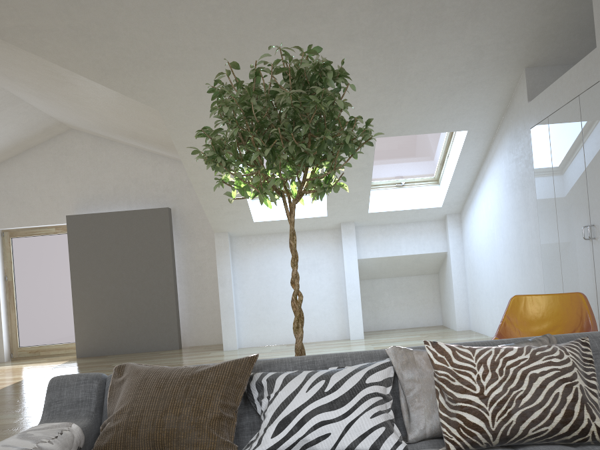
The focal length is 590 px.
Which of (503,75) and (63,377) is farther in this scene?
(503,75)

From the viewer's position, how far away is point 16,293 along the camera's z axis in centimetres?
996

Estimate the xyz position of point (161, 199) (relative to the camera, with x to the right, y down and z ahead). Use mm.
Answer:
(-2250, -403, 9792)

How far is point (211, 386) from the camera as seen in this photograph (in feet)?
6.56

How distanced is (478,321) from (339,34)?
4.56 m

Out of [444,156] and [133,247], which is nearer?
[444,156]

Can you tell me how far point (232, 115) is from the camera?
2.70 m

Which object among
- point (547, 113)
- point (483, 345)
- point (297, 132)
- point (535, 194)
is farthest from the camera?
point (535, 194)

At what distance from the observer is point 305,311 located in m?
8.73

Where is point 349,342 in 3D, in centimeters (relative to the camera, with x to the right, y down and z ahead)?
(71, 166, 825)

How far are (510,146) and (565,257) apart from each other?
168 centimetres

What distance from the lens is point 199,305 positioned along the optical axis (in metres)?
9.63

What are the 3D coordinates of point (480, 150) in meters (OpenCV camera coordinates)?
(2.18, -0.90, 7.12)

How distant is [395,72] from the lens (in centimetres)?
579

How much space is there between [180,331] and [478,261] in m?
4.76

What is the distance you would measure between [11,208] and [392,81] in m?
6.94

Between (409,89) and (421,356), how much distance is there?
14.5 feet

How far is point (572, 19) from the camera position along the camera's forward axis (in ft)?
17.4

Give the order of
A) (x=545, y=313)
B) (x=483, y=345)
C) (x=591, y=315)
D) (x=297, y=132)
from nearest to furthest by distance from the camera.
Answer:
(x=483, y=345) → (x=297, y=132) → (x=591, y=315) → (x=545, y=313)

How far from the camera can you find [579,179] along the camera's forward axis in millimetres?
4769

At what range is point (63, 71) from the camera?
18.5 ft

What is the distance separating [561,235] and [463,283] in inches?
134

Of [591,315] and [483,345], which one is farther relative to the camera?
[591,315]
